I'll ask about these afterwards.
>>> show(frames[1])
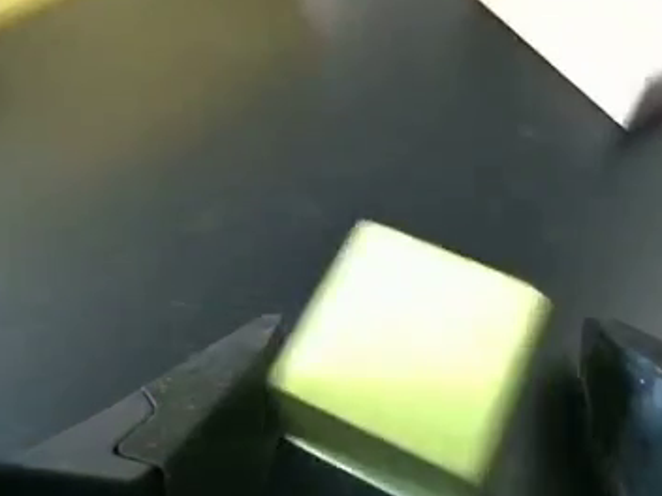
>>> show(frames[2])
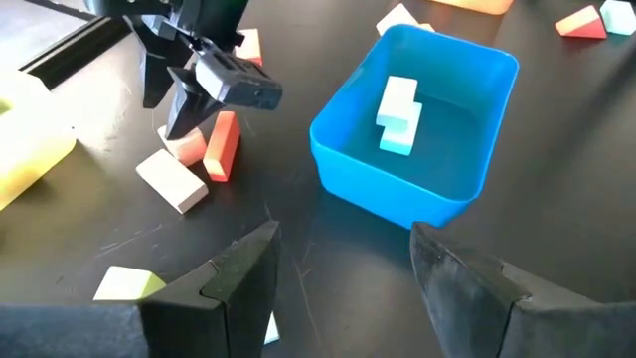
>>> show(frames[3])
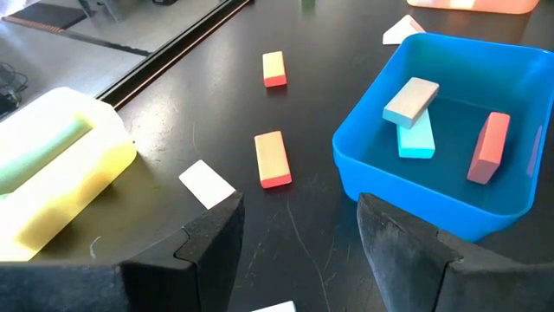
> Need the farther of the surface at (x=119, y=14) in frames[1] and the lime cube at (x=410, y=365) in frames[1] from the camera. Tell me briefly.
The surface at (x=119, y=14) in frames[1] is deeper.
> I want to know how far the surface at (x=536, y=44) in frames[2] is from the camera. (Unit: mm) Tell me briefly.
About 416 millimeters.
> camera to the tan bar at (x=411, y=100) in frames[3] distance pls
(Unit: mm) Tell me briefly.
I'd estimate 269 millimeters.
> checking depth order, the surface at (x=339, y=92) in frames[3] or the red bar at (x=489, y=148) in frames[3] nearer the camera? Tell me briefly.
The red bar at (x=489, y=148) in frames[3] is in front.
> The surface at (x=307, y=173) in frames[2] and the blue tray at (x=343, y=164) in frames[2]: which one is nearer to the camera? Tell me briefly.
Pretty sure it's the blue tray at (x=343, y=164) in frames[2].
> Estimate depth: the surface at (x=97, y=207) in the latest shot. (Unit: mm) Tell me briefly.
Depth: 297 millimeters.
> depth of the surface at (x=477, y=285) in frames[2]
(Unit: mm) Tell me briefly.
70 millimeters from the camera.
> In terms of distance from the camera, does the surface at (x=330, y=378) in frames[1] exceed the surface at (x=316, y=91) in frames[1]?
no
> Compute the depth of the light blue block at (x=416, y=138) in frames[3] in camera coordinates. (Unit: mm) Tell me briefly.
I'd estimate 258 millimeters.
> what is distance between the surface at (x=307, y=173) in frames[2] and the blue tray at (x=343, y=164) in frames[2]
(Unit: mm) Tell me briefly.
Approximately 69 millimeters.
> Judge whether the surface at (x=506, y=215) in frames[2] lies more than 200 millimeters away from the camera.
yes
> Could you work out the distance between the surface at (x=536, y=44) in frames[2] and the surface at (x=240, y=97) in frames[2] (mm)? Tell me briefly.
409 millimeters or so.
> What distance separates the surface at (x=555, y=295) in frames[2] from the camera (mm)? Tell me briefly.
Depth: 61 millimeters.
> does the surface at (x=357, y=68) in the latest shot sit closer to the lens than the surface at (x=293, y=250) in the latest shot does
no
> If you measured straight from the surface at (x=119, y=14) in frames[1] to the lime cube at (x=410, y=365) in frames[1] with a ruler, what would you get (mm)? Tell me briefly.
My estimate is 138 millimeters.
